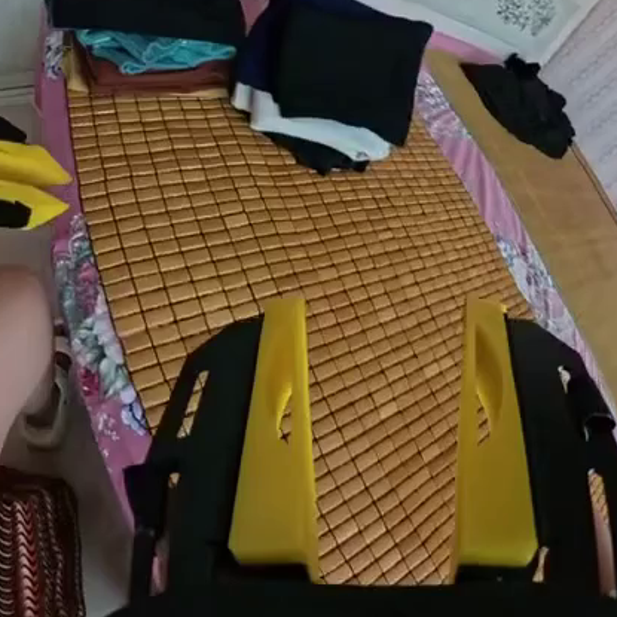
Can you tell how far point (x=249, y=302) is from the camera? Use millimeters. Looks like 613 millimeters.
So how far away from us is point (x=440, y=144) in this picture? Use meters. 0.980 meters, roughly.
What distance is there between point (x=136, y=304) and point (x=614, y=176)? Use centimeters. Straight line: 176.2 centimeters.
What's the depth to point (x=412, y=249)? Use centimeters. The camera is 79.1 centimeters from point (x=412, y=249).
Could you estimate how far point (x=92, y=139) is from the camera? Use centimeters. 61.9 centimeters or so.
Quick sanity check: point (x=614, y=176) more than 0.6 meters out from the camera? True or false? true
